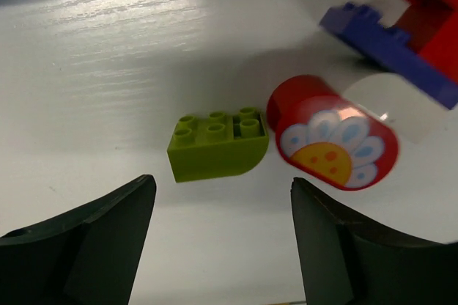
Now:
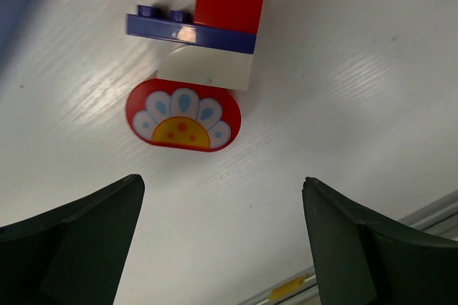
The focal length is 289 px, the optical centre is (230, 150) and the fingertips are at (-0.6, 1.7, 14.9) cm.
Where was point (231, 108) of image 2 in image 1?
[390, 155]
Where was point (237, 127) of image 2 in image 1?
[383, 175]
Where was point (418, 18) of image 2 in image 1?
out of view
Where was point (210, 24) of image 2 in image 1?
[433, 61]
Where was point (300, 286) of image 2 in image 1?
out of view
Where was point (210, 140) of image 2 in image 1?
[349, 178]
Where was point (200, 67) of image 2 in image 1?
[391, 103]
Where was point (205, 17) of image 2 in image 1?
[434, 52]
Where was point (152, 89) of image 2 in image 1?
[327, 106]
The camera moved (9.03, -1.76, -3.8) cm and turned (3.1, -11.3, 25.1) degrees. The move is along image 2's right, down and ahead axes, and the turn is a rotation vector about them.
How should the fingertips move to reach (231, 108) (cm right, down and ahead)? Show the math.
Match in image 1: (390, 155)
Lens distortion: small
With the camera's turn undone = (390, 155) rotated by (-3.1, 11.3, -25.1) degrees = (460, 81)
Shift in x = 460 − 231 = 229 px
Pixels from centre = 460 − 230 = 230 px
Depth = (focal length × move right − pixels from centre × move ahead) / shift = (289 × 9.03 − 230 × (-3.8)) / 229 = (2609.67 − (-874)) / 229 = 3483.67 / 229 = 15.2 cm
Right of the camera = (x − centre x) × depth / focal length = (231 − 230) × 15.2 / 289 = 0.1 cm
Down from the camera = (y − centre y) × depth / focal length = (108 − 150) × 15.2 / 289 = -2.2 cm
Offset = (right, down, depth) − fingertips = (0.1, -2.2, 15.2) − (-0.6, 1.7, 14.9) = (0.7, -3.9, 0.3) cm
Between the fingers? no
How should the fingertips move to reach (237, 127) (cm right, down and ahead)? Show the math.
Match in image 1: (383, 175)
Lens distortion: small
With the camera's turn undone = (383, 175) rotated by (-3.1, 11.3, -25.1) degrees = (463, 105)
Shift in x = 463 − 237 = 226 px
Pixels from centre = 463 − 230 = 233 px
Depth = (focal length × move right − pixels from centre × move ahead) / shift = (289 × 9.03 − 233 × (-3.8)) / 226 = (2609.67 − (-885.4)) / 226 = 3495.07 / 226 = 15.5 cm
Right of the camera = (x − centre x) × depth / focal length = (237 − 230) × 15.5 / 289 = 0.4 cm
Down from the camera = (y − centre y) × depth / focal length = (127 − 150) × 15.5 / 289 = -1.2 cm
Offset = (right, down, depth) − fingertips = (0.4, -1.2, 15.5) − (-0.6, 1.7, 14.9) = (1.0, -2.9, 0.6) cm
Between the fingers? no
